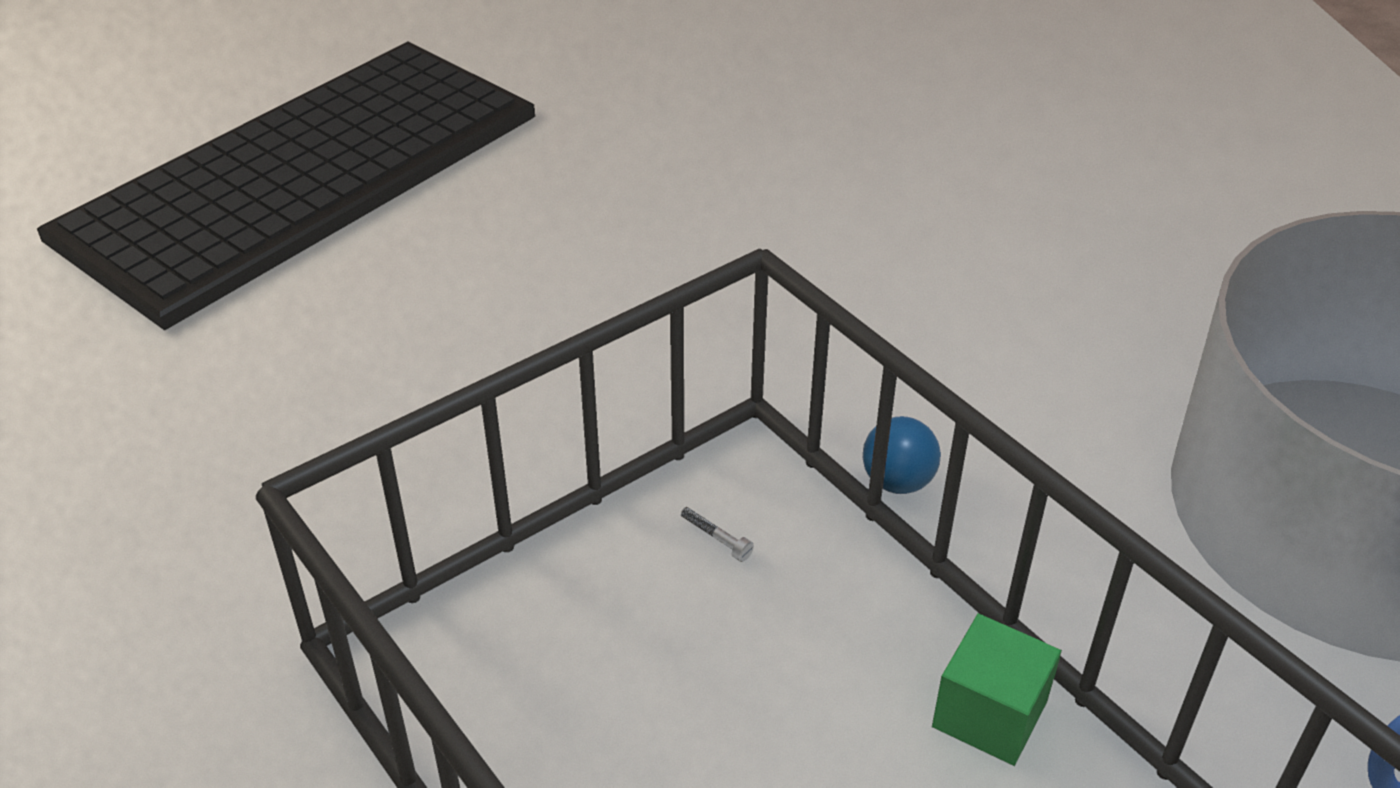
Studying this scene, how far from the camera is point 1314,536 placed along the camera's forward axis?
0.655 m

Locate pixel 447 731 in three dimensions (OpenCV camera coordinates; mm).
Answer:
(-89, 120, 519)

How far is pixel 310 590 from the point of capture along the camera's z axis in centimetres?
71.0

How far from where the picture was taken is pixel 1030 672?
62.7 cm

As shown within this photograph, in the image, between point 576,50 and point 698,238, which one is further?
point 576,50

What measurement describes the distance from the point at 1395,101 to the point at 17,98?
3.193 feet

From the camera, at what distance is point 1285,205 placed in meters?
0.945

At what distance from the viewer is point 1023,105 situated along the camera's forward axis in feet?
3.384

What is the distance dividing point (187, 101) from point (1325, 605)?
0.800 m

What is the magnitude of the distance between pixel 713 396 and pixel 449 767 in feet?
1.043

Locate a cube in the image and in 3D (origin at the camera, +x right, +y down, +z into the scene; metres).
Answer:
[995,688], at (0.125, 0.125, 0.621)

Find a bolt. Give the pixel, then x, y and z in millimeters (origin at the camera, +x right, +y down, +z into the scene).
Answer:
(733, 543), at (16, 74, 722)

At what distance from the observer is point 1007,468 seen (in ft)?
2.530

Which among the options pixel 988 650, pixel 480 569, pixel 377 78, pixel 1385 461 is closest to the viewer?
pixel 988 650

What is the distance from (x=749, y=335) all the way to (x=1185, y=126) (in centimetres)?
37.9

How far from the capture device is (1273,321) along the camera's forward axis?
2.560 ft

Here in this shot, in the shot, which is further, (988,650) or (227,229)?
(227,229)

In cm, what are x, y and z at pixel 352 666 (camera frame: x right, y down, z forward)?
(-14.9, 11.6, 62.7)

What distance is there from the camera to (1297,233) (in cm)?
74.1
